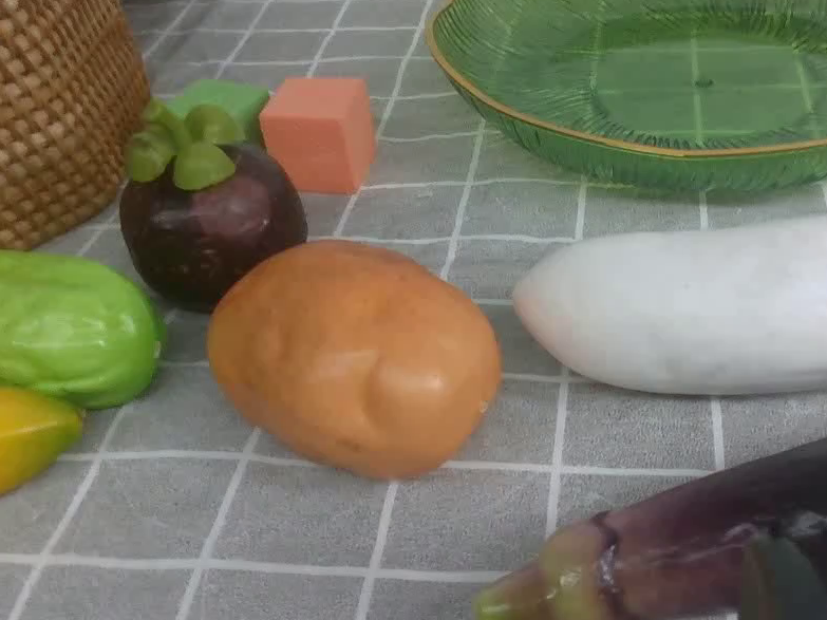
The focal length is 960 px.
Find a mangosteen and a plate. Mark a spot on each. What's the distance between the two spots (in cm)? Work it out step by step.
Mangosteen: at (213, 211), depth: about 32.1 cm
Plate: at (678, 85), depth: about 46.7 cm
Difference in the image plane: about 20.1 cm
Depth difference = 46.7 - 32.1 = 14.6 cm
Total distance = sqrt(difference in the image plane^2 + depth difference^2) = sqrt(20.1^2 + 14.6^2) = 24.8 cm
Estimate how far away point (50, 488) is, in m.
0.30
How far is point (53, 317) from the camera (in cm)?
29.5
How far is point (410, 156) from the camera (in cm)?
42.8
